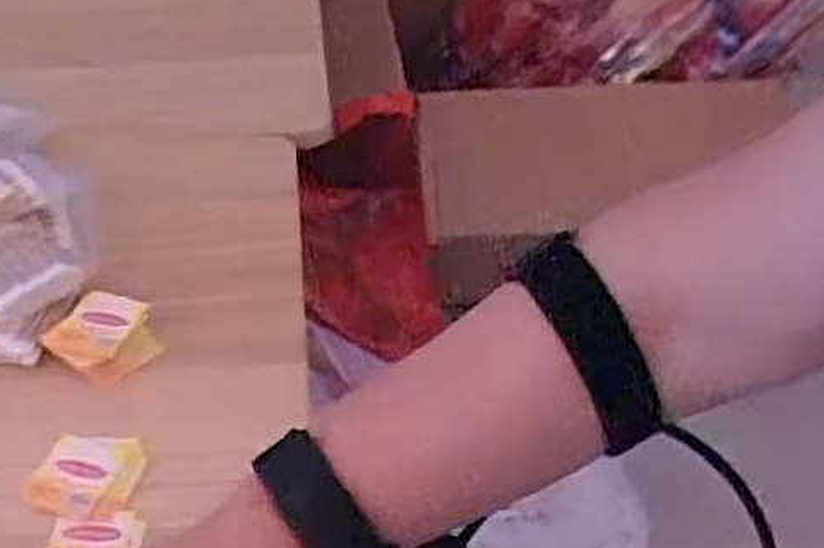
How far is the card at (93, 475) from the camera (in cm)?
55.4
